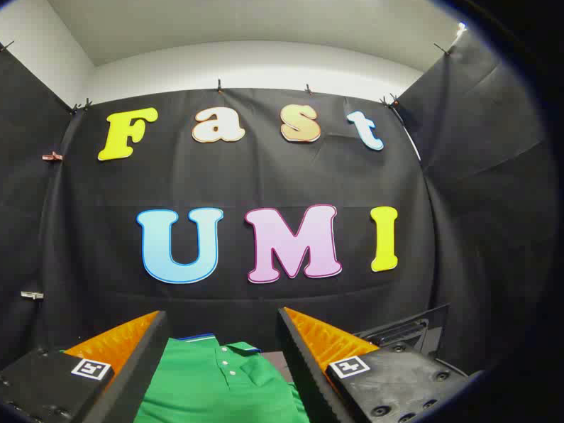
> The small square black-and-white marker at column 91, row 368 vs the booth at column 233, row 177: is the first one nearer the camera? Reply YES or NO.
YES.
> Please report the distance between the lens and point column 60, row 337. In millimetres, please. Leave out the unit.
455
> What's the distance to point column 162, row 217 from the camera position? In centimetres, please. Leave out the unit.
76.3
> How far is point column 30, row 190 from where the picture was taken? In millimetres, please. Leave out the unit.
492
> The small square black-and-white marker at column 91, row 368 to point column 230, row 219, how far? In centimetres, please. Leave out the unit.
80.2
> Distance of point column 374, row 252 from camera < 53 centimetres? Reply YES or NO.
NO.
